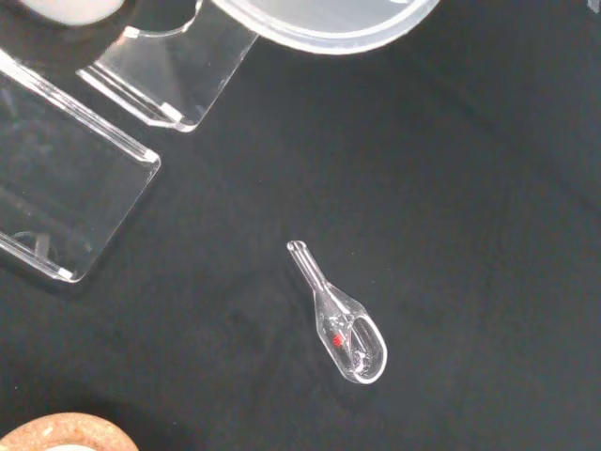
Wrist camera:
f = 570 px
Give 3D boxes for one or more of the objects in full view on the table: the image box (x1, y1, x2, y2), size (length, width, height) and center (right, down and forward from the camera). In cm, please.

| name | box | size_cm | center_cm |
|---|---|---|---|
| clear glass scoop | [287, 241, 388, 384] | [10.6, 3.1, 2.4] | [2.3, 5.8, 38.6] |

